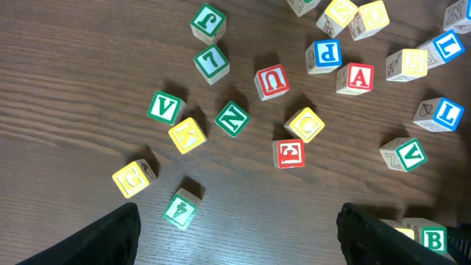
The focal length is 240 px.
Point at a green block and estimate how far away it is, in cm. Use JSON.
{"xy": [232, 118], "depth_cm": 26.0}
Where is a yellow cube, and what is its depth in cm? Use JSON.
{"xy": [187, 135], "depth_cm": 25.7}
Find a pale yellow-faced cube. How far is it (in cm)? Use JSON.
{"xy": [135, 177], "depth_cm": 25.4}
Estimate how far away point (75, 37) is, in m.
0.286
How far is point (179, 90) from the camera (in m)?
0.289
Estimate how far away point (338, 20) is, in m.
0.269
